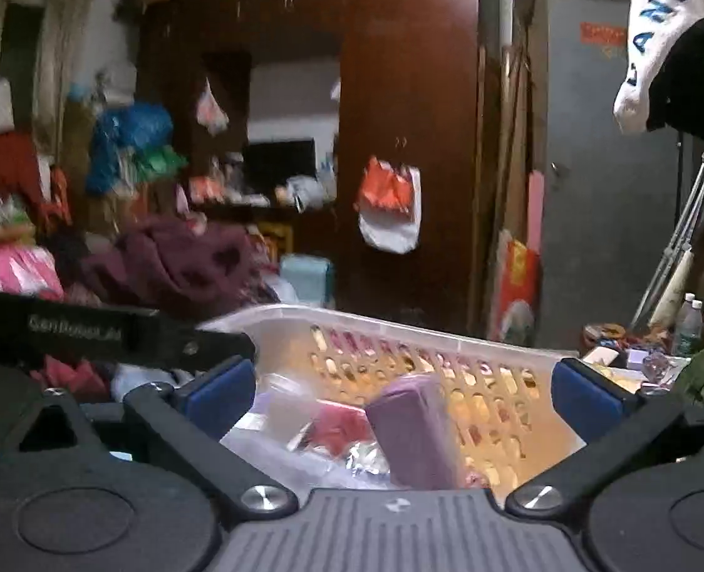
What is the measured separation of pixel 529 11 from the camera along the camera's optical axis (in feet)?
7.766

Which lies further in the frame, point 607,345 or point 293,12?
point 293,12

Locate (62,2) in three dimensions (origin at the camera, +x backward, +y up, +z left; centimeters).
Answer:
(-280.2, 224.6, 251.0)

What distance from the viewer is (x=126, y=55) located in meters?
3.330

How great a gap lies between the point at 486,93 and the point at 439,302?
1153 mm

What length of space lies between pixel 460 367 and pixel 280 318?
0.158 metres

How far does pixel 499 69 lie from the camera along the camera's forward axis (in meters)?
2.414

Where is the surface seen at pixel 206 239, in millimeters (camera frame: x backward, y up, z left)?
(-1084, 108, 351)

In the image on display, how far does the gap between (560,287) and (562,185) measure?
22.77 inches

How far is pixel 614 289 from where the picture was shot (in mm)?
2296

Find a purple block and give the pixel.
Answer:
[419, 426]

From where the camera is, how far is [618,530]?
4.4 centimetres

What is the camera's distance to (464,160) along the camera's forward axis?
2258 mm

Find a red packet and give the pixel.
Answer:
[341,426]

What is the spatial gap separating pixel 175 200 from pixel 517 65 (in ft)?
7.952

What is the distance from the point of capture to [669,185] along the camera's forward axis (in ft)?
6.830

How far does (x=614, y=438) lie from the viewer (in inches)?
2.70

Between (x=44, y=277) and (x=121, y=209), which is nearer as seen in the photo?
(x=44, y=277)

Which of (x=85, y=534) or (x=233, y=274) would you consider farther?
(x=233, y=274)
